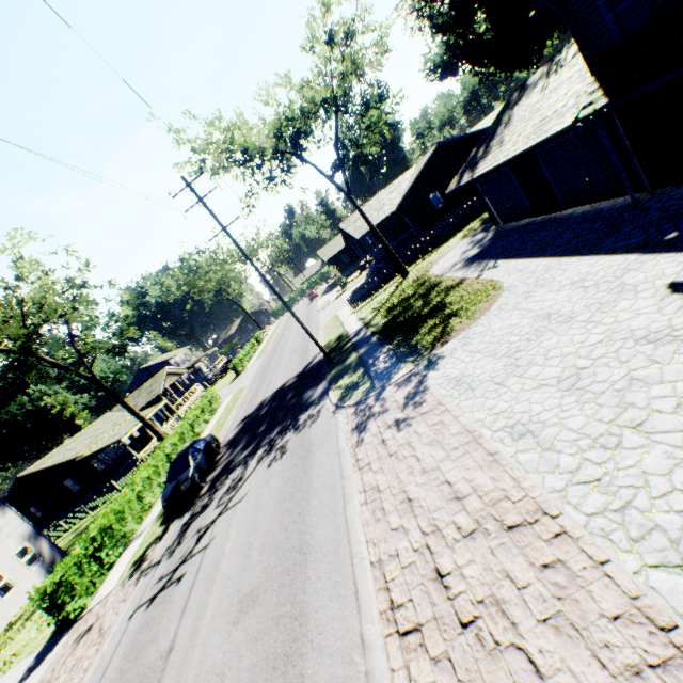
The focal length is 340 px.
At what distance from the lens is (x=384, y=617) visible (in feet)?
17.6

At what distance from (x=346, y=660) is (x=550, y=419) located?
208 inches

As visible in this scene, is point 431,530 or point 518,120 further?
point 518,120

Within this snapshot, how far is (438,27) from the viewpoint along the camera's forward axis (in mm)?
34625

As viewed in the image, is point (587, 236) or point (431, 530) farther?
point (587, 236)

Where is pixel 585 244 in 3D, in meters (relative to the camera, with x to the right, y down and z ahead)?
(8.17, -3.24, 11.45)

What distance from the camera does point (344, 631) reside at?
562 centimetres

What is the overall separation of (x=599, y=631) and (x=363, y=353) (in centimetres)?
1376

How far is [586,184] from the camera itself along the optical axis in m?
13.6

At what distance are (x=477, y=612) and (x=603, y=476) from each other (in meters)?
2.64

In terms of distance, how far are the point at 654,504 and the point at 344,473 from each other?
6648mm

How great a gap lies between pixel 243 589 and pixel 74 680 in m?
6.57

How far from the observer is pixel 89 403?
6675 centimetres

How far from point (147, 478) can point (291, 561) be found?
55.0ft

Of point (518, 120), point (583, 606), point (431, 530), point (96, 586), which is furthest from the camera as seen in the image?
point (518, 120)

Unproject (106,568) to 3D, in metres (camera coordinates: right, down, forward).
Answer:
(-10.40, 10.02, 15.09)

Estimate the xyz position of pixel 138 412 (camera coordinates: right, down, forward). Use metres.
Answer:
(-17.20, 6.00, 28.89)

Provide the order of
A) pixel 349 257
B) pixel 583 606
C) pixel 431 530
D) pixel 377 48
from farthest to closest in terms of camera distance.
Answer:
pixel 349 257 → pixel 377 48 → pixel 431 530 → pixel 583 606

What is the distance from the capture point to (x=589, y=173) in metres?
13.2

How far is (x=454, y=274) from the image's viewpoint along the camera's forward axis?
18.6m

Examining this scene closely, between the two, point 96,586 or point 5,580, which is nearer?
point 96,586

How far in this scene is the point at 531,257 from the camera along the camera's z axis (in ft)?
44.3

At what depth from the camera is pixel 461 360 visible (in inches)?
412
